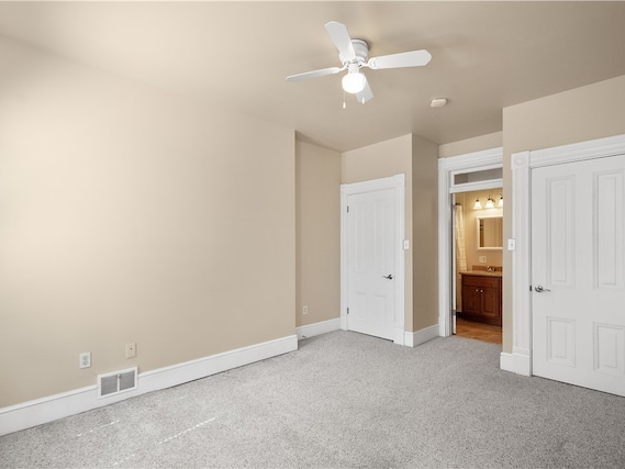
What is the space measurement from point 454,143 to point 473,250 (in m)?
2.43

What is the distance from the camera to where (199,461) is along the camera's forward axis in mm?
2082

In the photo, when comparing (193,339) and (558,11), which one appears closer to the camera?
(558,11)

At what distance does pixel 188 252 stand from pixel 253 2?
2.20 metres

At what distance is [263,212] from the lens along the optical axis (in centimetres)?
394

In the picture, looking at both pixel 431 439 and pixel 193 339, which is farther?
pixel 193 339

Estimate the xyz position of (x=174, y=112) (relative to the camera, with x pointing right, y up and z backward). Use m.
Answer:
(-1.31, 1.16, -3.26)

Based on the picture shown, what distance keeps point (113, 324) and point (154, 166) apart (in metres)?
1.42

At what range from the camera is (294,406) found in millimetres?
2758

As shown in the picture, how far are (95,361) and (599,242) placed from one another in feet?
14.5

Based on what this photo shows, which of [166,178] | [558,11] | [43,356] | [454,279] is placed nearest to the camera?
[558,11]

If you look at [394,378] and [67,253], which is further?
[394,378]

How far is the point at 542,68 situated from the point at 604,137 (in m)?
0.87

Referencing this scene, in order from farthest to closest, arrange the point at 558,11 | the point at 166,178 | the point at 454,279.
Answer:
the point at 454,279, the point at 166,178, the point at 558,11

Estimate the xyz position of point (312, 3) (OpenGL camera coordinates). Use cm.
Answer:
(0, 138, -203)

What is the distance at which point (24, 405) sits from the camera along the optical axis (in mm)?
2475

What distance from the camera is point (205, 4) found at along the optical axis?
2.06m

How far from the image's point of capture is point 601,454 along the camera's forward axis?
82.4 inches

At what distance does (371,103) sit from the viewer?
3456 mm

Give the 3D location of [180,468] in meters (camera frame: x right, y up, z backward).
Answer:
(-0.78, -1.38, -2.02)

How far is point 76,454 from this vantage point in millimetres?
2179

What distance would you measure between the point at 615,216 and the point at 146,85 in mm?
4280

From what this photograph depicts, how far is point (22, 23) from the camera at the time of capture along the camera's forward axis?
2.29m
